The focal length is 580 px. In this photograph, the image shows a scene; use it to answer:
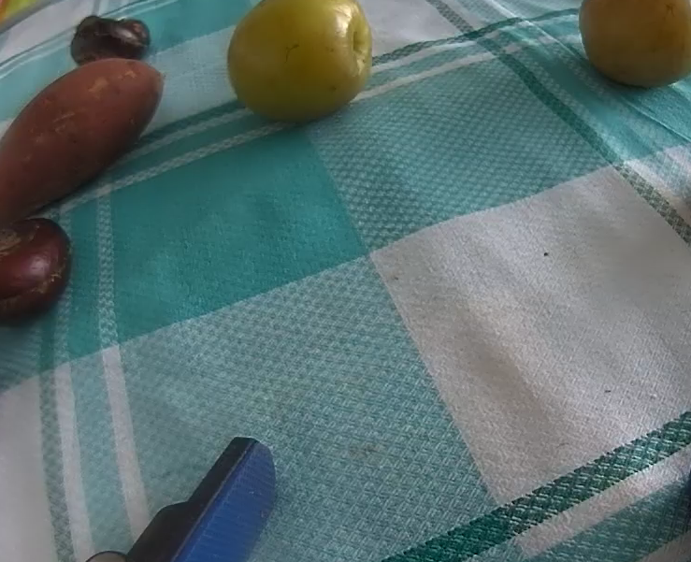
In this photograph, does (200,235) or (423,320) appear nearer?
(423,320)

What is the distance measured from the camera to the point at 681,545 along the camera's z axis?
0.293 feet

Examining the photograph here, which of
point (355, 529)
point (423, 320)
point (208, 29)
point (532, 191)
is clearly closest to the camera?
point (355, 529)

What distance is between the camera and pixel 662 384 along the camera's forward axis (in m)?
0.112

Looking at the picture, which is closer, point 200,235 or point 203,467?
point 203,467

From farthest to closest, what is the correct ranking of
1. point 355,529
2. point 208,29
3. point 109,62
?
point 208,29 → point 109,62 → point 355,529

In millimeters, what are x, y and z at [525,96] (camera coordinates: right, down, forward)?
(60, -64, 185)

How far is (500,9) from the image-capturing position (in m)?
0.231

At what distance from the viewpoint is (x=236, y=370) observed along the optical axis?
0.452 ft

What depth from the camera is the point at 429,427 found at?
0.390 feet

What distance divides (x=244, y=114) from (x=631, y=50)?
5.47 inches

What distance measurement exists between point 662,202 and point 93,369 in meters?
0.164

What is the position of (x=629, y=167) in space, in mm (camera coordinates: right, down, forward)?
(84, -35, 156)

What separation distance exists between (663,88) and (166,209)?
180 mm

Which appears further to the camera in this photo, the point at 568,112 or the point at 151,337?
the point at 568,112

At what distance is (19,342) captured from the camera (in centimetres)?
15.7

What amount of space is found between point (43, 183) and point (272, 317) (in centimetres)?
10.5

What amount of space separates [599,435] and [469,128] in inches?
4.29

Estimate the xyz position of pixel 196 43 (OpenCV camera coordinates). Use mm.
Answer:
(-76, -112, 257)

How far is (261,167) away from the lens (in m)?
0.183

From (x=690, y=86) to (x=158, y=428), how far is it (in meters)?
0.211

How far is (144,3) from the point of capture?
0.316m

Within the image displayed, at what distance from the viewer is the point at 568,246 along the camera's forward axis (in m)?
0.141
